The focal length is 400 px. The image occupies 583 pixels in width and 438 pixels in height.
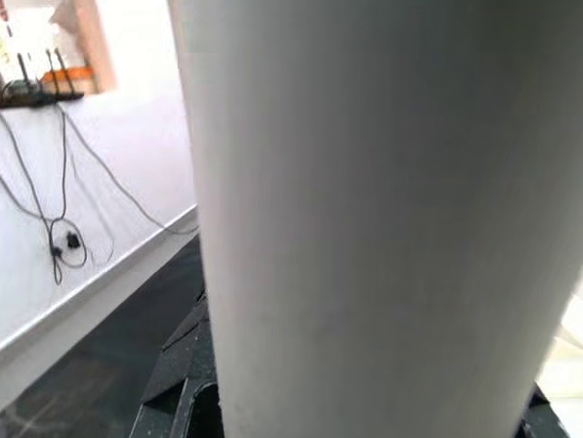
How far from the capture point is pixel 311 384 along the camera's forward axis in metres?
0.056

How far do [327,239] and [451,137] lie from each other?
18mm

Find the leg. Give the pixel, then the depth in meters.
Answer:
[364,187], 0.046 meters

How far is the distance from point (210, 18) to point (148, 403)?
0.058m

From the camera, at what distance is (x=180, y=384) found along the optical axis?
64 mm

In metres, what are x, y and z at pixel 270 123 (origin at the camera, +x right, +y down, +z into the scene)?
(-0.002, -0.011, 0.047)

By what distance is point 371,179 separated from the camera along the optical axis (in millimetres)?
46

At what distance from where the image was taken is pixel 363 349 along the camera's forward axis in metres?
0.052

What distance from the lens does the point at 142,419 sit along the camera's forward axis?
62 mm

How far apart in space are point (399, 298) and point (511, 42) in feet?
0.102

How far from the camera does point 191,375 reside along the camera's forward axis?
0.064 metres

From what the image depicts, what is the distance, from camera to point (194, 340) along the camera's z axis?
7.2cm

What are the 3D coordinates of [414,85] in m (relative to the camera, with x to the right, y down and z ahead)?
(0.013, -0.014, 0.043)

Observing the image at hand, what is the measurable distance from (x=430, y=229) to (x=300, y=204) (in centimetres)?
1.6

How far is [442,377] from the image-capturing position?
54 millimetres
